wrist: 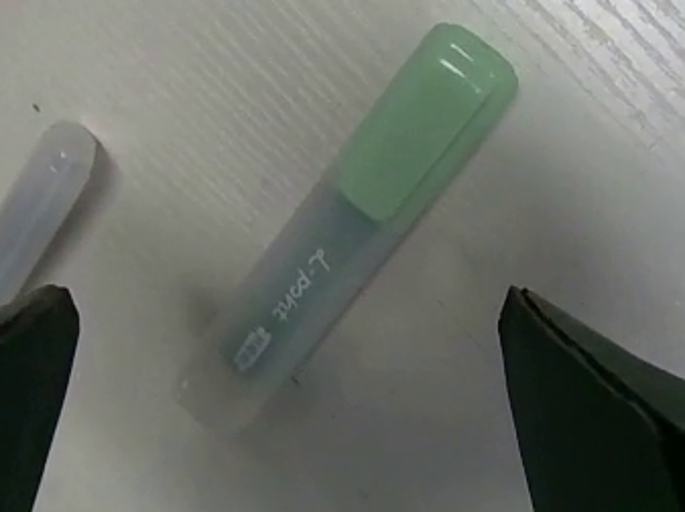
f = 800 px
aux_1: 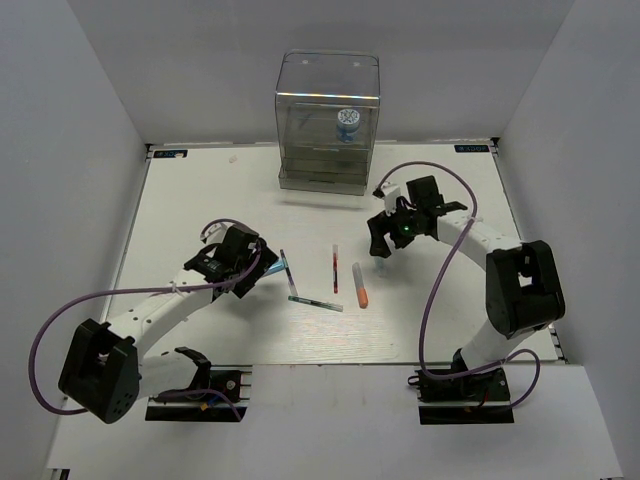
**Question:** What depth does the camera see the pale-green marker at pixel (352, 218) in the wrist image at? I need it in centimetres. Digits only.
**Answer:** 18.5

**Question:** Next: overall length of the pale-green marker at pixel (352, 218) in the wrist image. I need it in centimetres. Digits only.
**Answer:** 12.3

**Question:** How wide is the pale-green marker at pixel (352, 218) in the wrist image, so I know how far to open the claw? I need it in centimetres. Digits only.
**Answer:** 2.5

